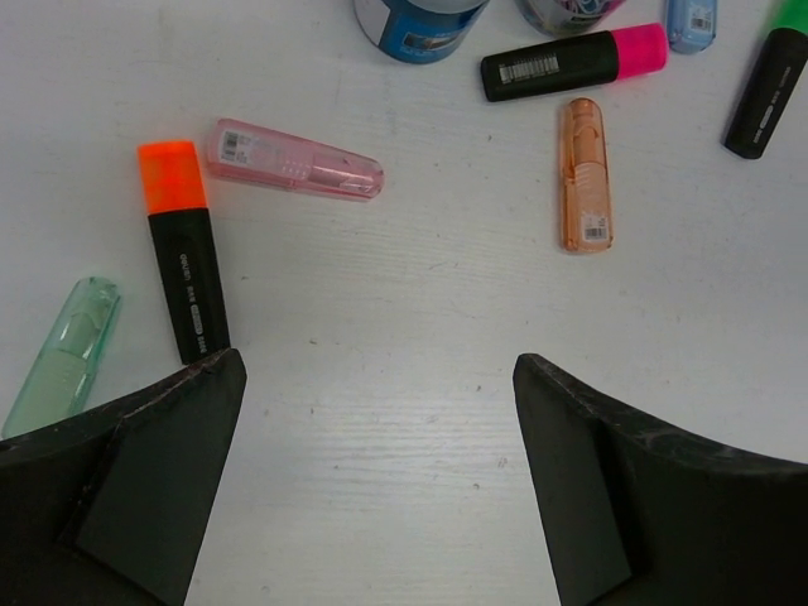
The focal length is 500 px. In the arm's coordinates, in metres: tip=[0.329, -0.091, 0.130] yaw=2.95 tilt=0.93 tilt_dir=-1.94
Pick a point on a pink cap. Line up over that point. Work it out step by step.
Pink cap: pixel (644, 43)
Where the gripper would land: (338, 345)
Offset right in the picture ≈ 0.164 m
Offset up in the picture ≈ 0.164 m
Picture right, in the arm's axes = (cos(yaw), sin(yaw)) = (cos(2.95), sin(2.95)) = (-0.982, 0.190)
Picture up, in the arm's axes = (-sin(yaw), cos(yaw)) = (-0.190, -0.982)
Move = offset right × picture right + offset up × picture up = 0.164 × (-0.982, 0.190) + 0.164 × (-0.190, -0.982) = (-0.192, -0.130) m
New position = tip + move = (0.329, -0.091) + (-0.192, -0.130) = (0.137, -0.221) m
Length of the move = √((-0.192)² + (-0.130)²) = 0.232 m
Lined up before the move (within 0.02 m)? 0.232 ≥ 0.02, so no
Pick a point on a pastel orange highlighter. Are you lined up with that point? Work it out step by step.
Pastel orange highlighter: pixel (587, 232)
Where the gripper would land: (338, 345)
Offset right in the picture ≈ 0.134 m
Offset up in the picture ≈ 0.061 m
Picture right, in the arm's axes = (cos(yaw), sin(yaw)) = (cos(2.95), sin(2.95)) = (-0.982, 0.190)
Picture up, in the arm's axes = (-sin(yaw), cos(yaw)) = (-0.190, -0.982)
Move = offset right × picture right + offset up × picture up = 0.134 × (-0.982, 0.190) + 0.061 × (-0.190, -0.982) = (-0.143, -0.034) m
New position = tip + move = (0.329, -0.091) + (-0.143, -0.034) = (0.186, -0.125) m
Length of the move = √((-0.143)² + (-0.034)²) = 0.147 m
Lined up (within 0.02 m)? 0.147 ≥ 0.02, so no
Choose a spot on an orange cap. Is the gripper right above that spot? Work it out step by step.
Orange cap: pixel (169, 164)
Where the gripper would land: (338, 345)
Offset right in the picture ≈ -0.080 m
Offset up in the picture ≈ 0.084 m
Picture right, in the arm's axes = (cos(yaw), sin(yaw)) = (cos(2.95), sin(2.95)) = (-0.982, 0.190)
Picture up, in the arm's axes = (-sin(yaw), cos(yaw)) = (-0.190, -0.982)
Move = offset right × picture right + offset up × picture up = -0.080 × (-0.982, 0.190) + 0.084 × (-0.190, -0.982) = (0.063, -0.098) m
New position = tip + move = (0.329, -0.091) + (0.063, -0.098) = (0.392, -0.189) m
Length of the move = √(0.063² + (-0.098)²) = 0.117 m
Lined up (within 0.02 m)? 0.117 ≥ 0.02, so no
